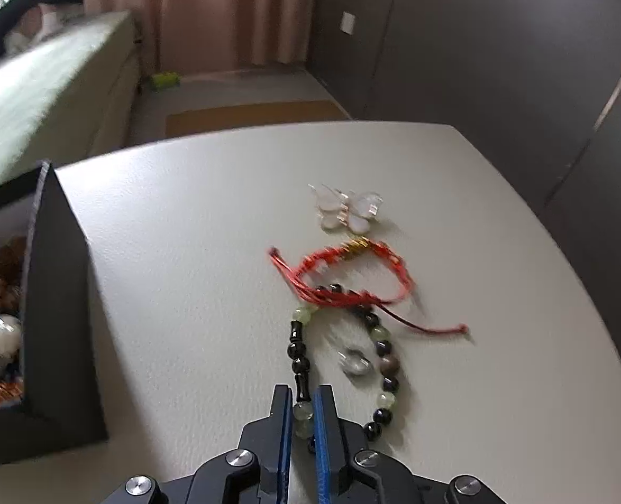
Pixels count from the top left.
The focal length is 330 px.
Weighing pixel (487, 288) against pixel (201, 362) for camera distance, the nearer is pixel (201, 362).
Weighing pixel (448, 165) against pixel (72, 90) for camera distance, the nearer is pixel (448, 165).
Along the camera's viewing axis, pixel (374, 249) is 17 cm out.
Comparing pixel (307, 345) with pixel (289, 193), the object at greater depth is pixel (289, 193).
